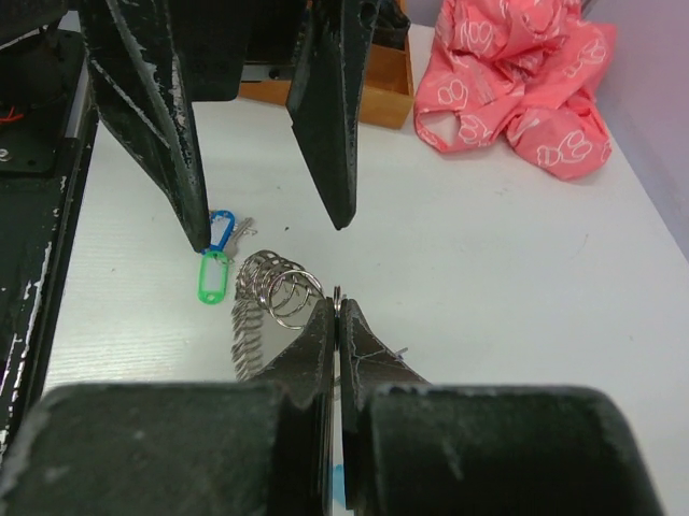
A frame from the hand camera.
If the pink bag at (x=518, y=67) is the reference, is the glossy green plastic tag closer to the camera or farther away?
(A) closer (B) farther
A
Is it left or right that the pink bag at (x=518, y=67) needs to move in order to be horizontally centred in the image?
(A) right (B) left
B
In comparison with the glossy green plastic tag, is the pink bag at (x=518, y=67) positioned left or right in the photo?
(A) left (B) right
B
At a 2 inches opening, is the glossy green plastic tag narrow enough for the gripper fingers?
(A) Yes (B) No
A
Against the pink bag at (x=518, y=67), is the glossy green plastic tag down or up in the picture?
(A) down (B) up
A
